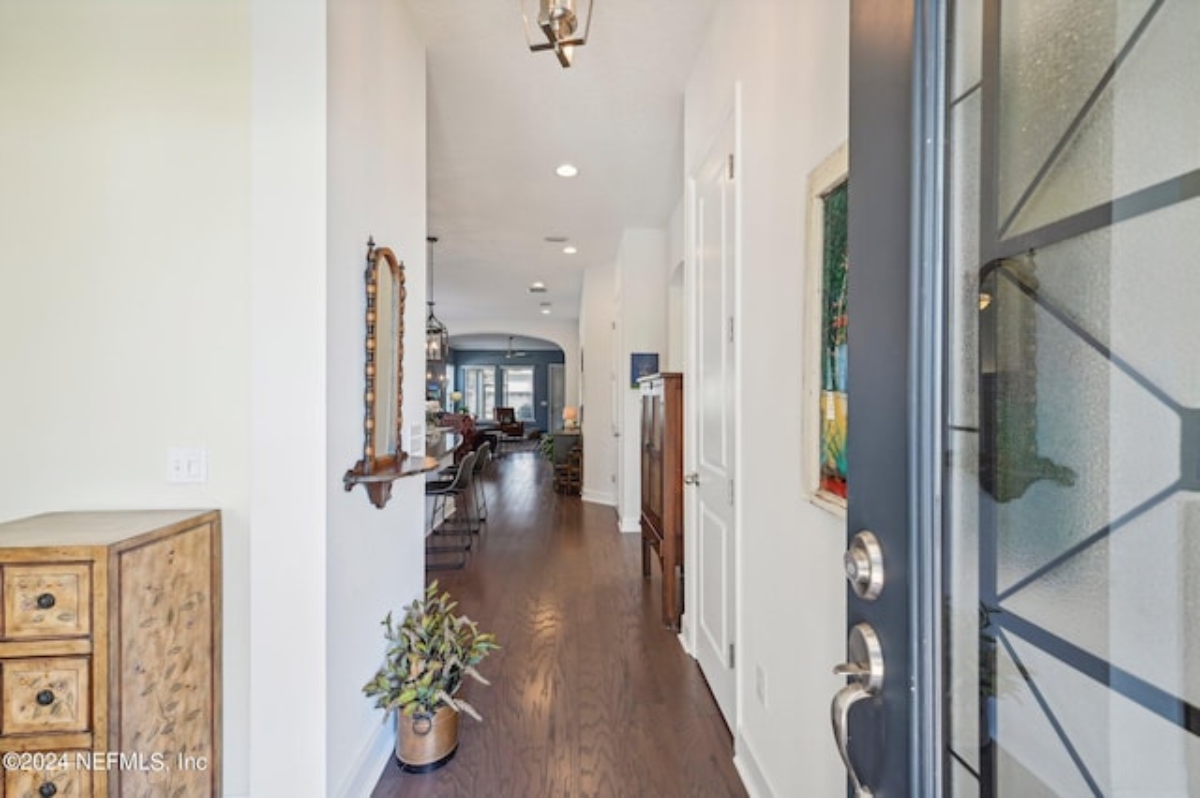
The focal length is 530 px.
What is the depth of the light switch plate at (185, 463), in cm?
163.7
